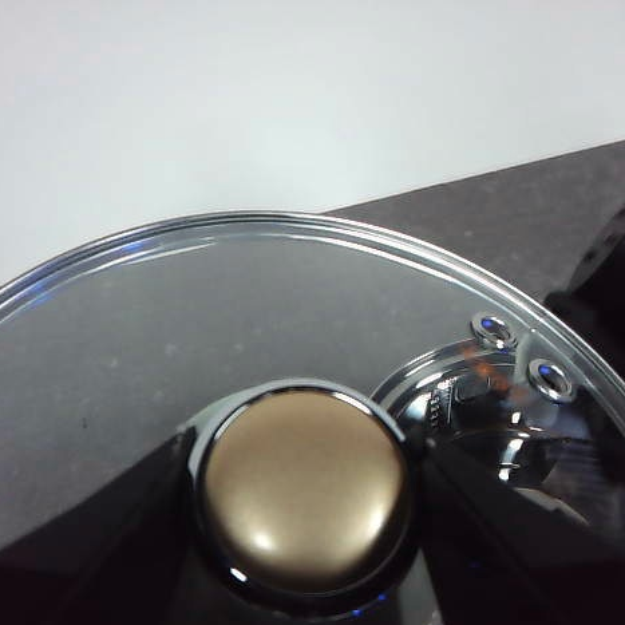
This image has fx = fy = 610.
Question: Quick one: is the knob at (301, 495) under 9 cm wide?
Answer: Yes

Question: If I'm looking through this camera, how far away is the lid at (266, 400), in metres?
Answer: That's 0.115 m.

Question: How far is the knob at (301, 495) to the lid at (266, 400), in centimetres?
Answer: Estimated: 2.0 cm.

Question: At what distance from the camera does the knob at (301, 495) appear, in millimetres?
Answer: Depth: 103 mm.

